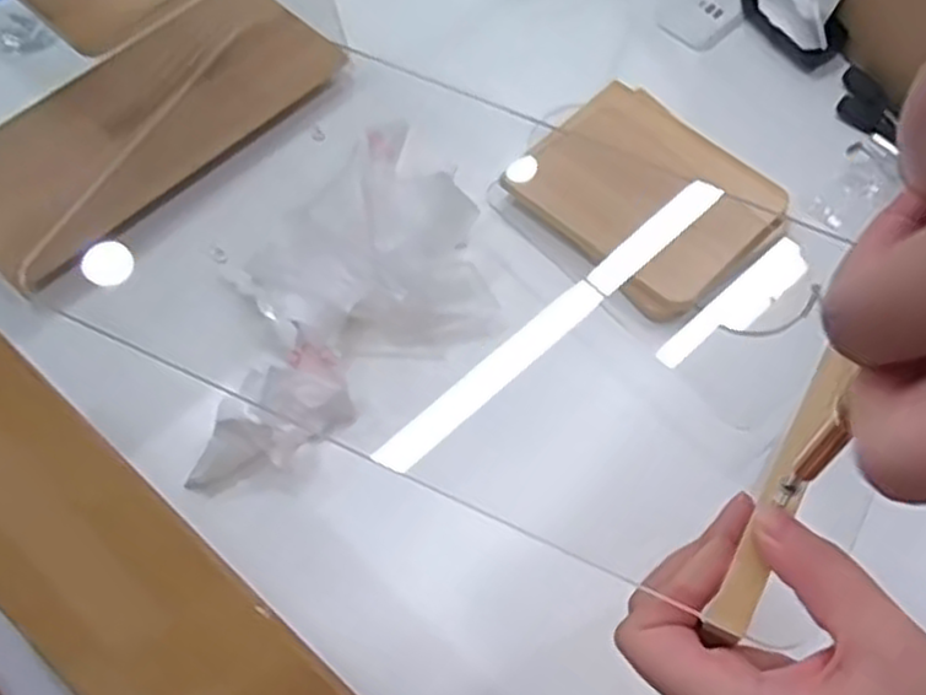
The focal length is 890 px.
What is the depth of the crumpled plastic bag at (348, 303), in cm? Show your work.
Edges: (185, 484), (478, 209)
True size: about 29.5 cm
Size in the image = sqrt((478 - 185)^2 + (484 - 209)^2) = 402 px
Depth = focal length * true size / size in the image = 890 * 29.5 / 402 = 65.3 cm
